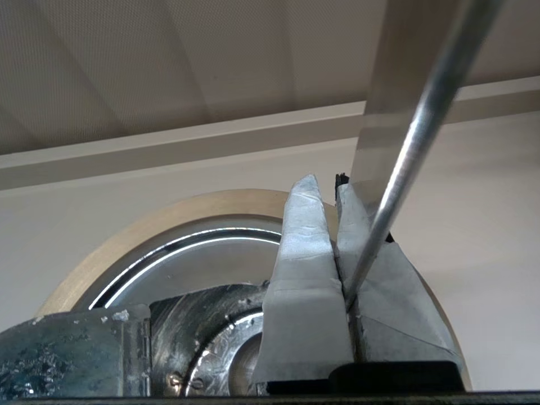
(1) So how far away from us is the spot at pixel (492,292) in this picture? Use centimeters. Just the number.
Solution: 22.3
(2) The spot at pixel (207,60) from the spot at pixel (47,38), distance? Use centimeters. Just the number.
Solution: 9.6
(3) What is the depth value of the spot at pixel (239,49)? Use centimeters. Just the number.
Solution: 24.7
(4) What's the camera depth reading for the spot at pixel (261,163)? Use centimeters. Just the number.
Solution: 30.6
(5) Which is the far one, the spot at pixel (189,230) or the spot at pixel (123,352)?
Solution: spot at pixel (189,230)
